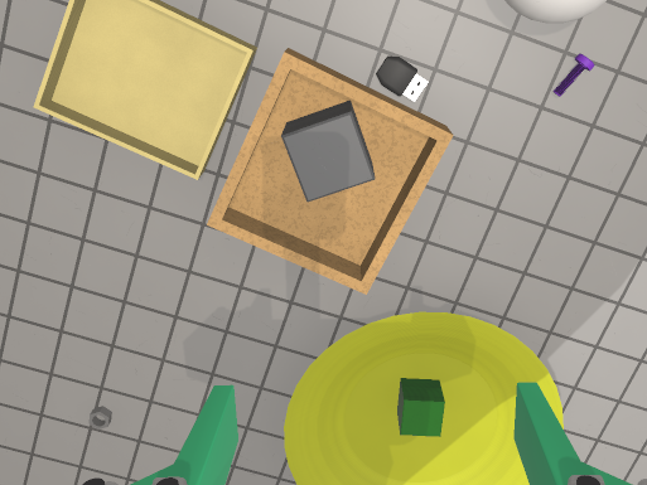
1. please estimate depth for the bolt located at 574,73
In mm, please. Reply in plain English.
Looks like 368 millimeters.
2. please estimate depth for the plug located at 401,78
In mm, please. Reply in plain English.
Looks like 371 millimeters.
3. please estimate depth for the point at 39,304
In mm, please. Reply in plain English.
Looks like 439 millimeters.
